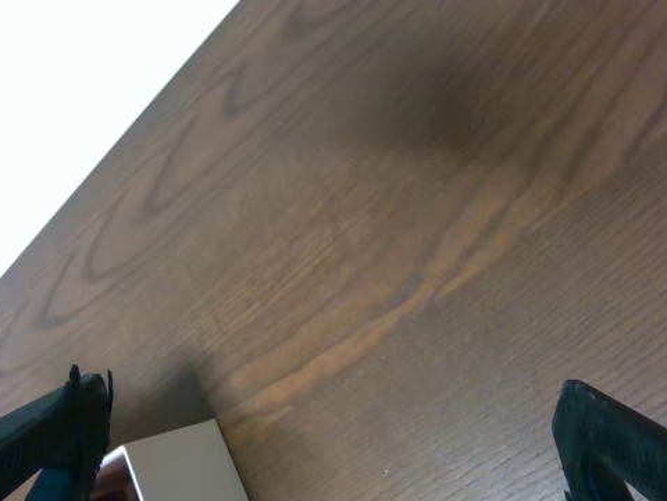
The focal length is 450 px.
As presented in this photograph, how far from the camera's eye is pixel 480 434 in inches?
11.11

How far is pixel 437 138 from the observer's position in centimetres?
32.3

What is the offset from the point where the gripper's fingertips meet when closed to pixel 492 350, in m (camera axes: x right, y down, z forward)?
(0.102, 0.029, 0.191)

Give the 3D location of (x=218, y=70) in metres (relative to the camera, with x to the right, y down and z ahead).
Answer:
(-0.111, -0.175, 0.436)

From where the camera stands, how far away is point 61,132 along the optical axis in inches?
17.63

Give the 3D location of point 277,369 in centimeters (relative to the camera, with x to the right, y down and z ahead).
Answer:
(-4.5, 9.4, 35.8)

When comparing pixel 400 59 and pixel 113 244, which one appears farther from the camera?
pixel 113 244

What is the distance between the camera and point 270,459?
349 millimetres

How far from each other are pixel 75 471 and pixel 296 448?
0.279 m

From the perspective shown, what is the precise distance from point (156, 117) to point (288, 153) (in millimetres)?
180

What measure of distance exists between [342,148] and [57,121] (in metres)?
0.291

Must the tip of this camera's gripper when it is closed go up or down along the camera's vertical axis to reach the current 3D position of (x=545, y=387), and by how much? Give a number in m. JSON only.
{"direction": "down", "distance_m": 0.047}

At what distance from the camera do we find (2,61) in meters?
0.368

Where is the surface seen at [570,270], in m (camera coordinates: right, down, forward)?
(0.143, 0.012, 0.272)

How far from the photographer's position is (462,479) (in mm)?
284

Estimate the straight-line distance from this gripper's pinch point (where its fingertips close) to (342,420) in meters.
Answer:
0.248

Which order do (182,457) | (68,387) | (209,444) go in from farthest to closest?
(209,444), (182,457), (68,387)

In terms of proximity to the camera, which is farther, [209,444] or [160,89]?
[160,89]

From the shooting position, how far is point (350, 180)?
0.351m

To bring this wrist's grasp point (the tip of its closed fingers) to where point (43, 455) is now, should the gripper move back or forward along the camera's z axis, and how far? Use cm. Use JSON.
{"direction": "back", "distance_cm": 2.0}

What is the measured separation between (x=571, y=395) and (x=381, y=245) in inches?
9.67

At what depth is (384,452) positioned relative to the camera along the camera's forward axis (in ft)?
1.013

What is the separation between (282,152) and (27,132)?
0.843ft

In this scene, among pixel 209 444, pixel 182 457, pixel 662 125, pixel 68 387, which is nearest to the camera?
pixel 68 387

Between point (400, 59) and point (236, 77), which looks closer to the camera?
point (400, 59)

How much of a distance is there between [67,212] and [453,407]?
47.2cm

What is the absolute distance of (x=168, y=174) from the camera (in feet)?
1.471
